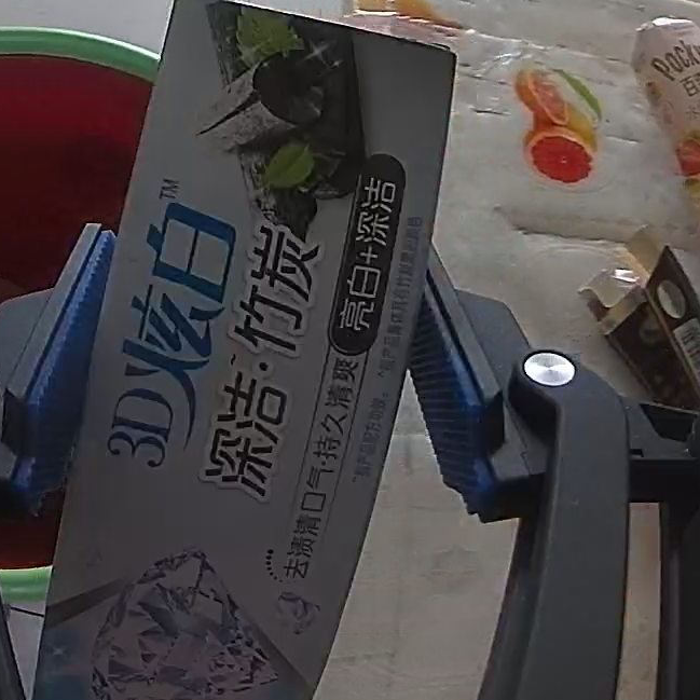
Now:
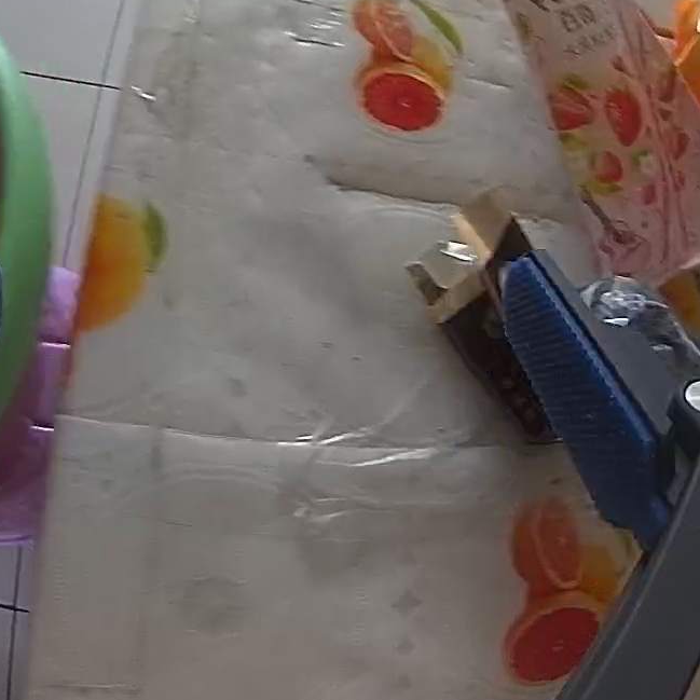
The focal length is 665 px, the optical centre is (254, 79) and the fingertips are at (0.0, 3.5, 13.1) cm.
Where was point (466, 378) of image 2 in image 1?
[628, 376]
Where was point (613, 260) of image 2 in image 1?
out of view
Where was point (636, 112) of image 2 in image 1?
out of view
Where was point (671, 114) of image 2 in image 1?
out of view
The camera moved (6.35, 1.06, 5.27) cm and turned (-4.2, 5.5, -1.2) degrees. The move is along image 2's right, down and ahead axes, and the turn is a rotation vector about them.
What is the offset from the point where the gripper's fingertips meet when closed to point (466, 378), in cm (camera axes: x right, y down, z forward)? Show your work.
Same point in image 1: (628, 376)
Lens distortion: too large to triangulate
Estimated depth ≈ 21.1 cm
Right of the camera ≈ 7.6 cm
Down from the camera ≈ 10.6 cm
Offset = (right, down, depth) − fingertips = (7.6, 10.6, 21.1) − (0.0, 3.5, 13.1) = (7.6, 7.1, 8.0) cm
Between the fingers? no
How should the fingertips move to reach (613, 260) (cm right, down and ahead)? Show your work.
Same point in image 1: out of view, so can't triangulate
Estimated depth ≈ 22.5 cm
Right of the camera ≈ 14.0 cm
Down from the camera ≈ 7.0 cm
Offset = (right, down, depth) − fingertips = (14.0, 7.0, 22.5) − (0.0, 3.5, 13.1) = (14.0, 3.5, 9.4) cm
Between the fingers? no
